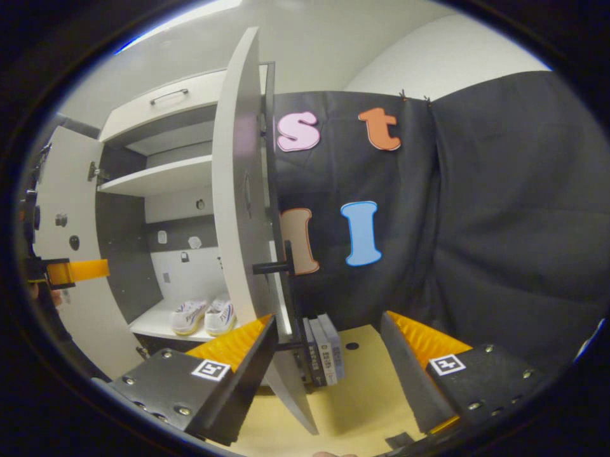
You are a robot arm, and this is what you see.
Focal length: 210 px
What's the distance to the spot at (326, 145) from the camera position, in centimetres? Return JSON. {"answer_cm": 80.0}
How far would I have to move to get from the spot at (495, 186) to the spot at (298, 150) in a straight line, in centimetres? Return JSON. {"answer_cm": 80.0}
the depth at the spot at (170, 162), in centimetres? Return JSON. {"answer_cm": 56.9}
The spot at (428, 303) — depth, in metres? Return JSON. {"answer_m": 0.862}
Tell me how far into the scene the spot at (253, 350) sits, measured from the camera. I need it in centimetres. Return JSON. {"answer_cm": 9.1}
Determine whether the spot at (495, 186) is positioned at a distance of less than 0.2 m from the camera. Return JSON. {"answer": false}
